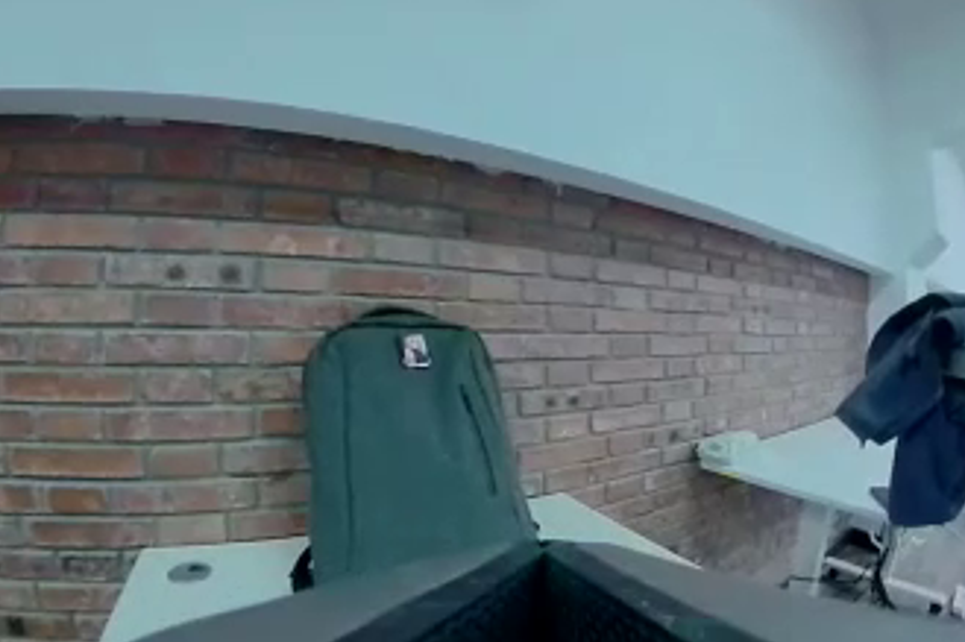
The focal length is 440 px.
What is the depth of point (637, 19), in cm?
81.1
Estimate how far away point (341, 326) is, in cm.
63.8
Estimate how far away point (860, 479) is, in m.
0.907
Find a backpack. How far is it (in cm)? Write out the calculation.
Pixel: (406, 432)
Edge pixels: (309, 454), (502, 414)
Size in pixels = sqrt((502 - 309)**2 + (454 - 414)**2) = 197 px
True size ~ 26.7 cm
Distance from the camera = focal length * true size / size in pixels = 440 * 26.7 / 197 = 59.6 cm
